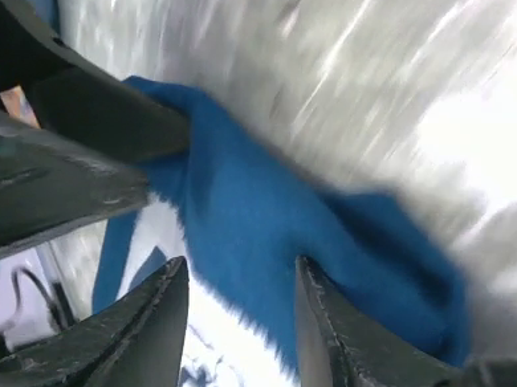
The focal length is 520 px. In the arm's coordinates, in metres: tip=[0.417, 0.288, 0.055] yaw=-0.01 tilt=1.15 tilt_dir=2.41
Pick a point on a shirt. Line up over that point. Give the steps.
Shirt: pixel (275, 221)
Spot straight below the gripper: (348, 248)
Error right in the image ≈ -0.014 m
Error up in the image ≈ 0.008 m
Image right, in the arm's axes = (cos(yaw), sin(yaw)) = (cos(-0.01), sin(-0.01)) = (1.000, -0.010)
Image up, in the arm's axes = (-sin(yaw), cos(yaw)) = (0.010, 1.000)
Move = error right × image right + error up × image up = -0.014 × (1.000, -0.010) + 0.008 × (0.010, 1.000) = (-0.014, 0.008) m
New position = tip + move = (0.417, 0.288) + (-0.014, 0.008) = (0.403, 0.296) m
Distance to move = √((-0.014)² + 0.008²) = 0.016 m
Already lined up (within 0.02 m)? 0.016 < 0.02, so yes
